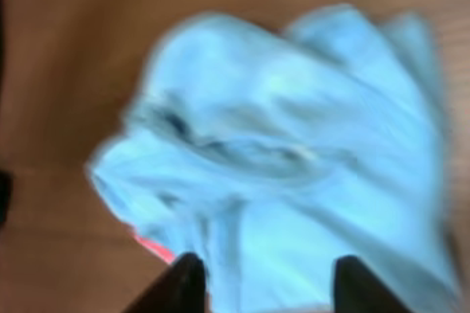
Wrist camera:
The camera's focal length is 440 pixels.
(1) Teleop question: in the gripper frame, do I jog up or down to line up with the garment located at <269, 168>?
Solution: It's down.
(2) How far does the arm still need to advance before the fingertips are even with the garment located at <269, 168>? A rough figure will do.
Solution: 20 cm from the fingertips.
